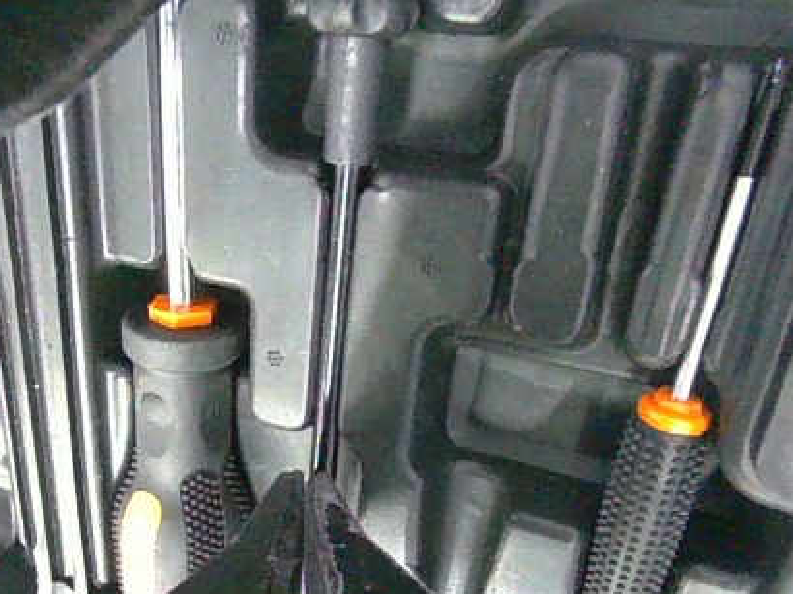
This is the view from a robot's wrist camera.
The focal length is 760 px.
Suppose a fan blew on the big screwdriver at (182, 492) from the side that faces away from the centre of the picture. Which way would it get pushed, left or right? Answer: right
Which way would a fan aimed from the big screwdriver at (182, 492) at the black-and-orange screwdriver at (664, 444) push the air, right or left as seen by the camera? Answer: right
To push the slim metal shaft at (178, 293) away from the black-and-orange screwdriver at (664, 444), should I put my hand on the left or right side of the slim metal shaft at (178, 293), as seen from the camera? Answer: right
